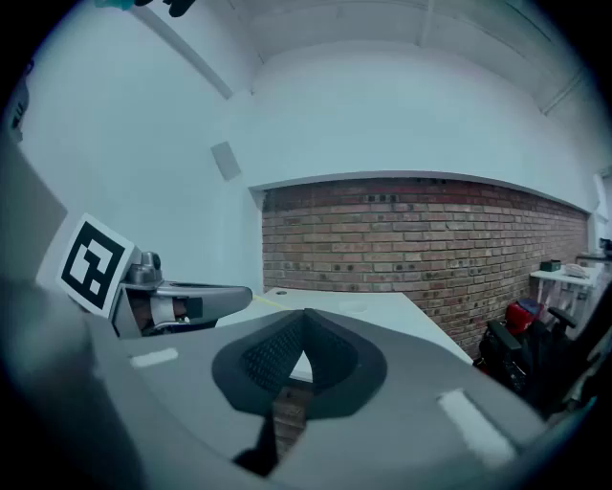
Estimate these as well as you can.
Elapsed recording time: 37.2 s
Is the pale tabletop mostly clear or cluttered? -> The visible part of the tabletop is mostly clear.
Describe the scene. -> A grey gripper with dark textured finger pads is in the foreground, in front of a pale tabletop. Behind it are white walls and a long section of red-brown brick. A square black-and-white marker is on the left, and a cluttered area with dark and red items is on the right.
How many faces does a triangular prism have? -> A triangular prism has five faces.
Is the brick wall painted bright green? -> No, the bricks are red-brown.
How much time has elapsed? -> 37.2 seconds
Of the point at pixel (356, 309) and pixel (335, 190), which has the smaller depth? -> point at pixel (356, 309)
